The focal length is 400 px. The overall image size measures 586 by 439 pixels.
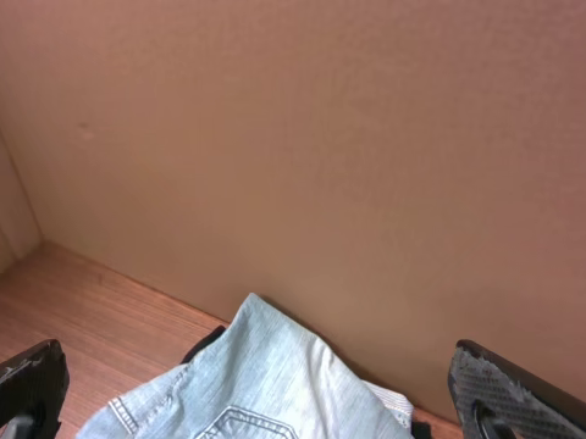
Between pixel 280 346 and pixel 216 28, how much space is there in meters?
0.301

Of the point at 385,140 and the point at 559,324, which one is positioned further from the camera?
the point at 559,324

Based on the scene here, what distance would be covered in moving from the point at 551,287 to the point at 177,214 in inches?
13.97

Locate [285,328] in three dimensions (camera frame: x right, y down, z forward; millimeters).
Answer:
(-9, 116, 420)

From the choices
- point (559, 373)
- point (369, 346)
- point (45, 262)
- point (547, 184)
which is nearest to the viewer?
point (547, 184)

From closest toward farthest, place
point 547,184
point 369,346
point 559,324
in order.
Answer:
point 547,184
point 559,324
point 369,346

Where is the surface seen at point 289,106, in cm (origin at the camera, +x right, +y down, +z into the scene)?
(-0.3, -8.7, 30.7)

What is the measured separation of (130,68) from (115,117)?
0.064 m

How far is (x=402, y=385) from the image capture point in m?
0.454

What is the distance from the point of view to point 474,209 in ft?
0.968

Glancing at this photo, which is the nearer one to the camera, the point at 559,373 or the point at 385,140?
the point at 385,140

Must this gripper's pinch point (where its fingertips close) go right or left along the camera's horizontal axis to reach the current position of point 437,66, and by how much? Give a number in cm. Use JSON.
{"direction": "right", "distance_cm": 9.7}

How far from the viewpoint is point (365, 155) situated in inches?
12.03

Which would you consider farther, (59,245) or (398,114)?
(59,245)

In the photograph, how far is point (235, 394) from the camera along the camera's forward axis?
378 millimetres

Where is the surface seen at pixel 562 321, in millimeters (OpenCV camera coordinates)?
(207, 79, 320)

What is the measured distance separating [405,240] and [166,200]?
25.9 centimetres

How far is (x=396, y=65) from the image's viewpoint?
0.260m

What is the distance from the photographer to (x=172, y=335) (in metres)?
0.517

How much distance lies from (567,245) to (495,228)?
0.045m

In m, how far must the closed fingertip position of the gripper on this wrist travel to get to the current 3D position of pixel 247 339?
0.317

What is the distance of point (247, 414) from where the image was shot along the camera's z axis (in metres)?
0.374

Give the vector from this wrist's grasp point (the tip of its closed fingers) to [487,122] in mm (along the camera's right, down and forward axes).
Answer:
(130, -95, 163)

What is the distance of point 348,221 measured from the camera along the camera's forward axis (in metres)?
0.349

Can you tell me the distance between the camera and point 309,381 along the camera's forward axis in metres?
0.399

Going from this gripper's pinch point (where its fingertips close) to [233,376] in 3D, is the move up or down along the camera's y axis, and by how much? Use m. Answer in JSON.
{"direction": "down", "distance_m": 0.119}

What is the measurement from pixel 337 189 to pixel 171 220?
217 millimetres
